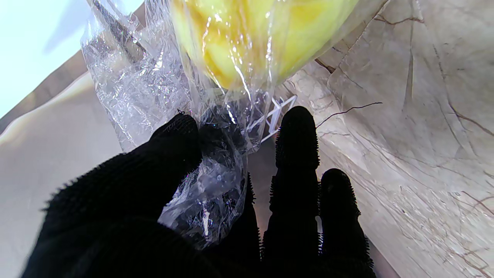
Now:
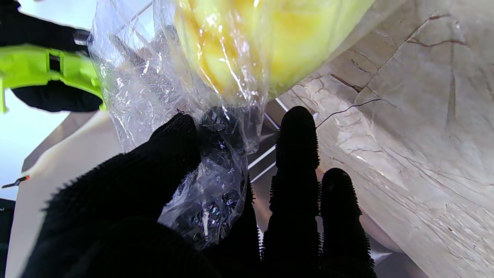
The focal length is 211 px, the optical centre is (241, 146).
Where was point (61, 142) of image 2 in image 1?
[32, 111]
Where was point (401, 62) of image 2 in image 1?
[369, 41]
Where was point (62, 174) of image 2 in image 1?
[34, 147]
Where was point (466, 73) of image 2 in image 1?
[422, 52]
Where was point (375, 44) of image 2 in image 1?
[347, 22]
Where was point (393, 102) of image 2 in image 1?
[361, 83]
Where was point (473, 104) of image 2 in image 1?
[427, 85]
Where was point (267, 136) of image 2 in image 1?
hidden
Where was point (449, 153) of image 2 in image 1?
[405, 136]
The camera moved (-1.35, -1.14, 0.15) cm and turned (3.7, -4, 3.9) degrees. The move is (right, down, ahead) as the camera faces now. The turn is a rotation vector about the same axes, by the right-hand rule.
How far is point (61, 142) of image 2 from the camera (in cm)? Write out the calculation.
Same point in image 1: (32, 111)
Lens distortion: small
Corrected for the turn = (32, 111) rotated by (-3.7, 4, -3.9) degrees = (59, 139)
Shift in y = 139 - 142 = -3 px, too small to triangulate
Depth by eye ≈ 99.5 cm
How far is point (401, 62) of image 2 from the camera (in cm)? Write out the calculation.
Same point in image 1: (369, 41)
Lens distortion: small
Corrected for the turn = (369, 41) rotated by (-3.7, 4, -3.9) degrees = (378, 44)
Shift in x = 378 - 401 = -23 px
Pixels from centre = 378 - 241 = 137 px
Depth = (focal length × move right - pixels from centre × move ahead) / shift = (211 × (-1.35) - 137 × 0.15) / (-23) = (-284.85 - 20.55) / (-23) = -305.4 / (-23) = 13.3 cm
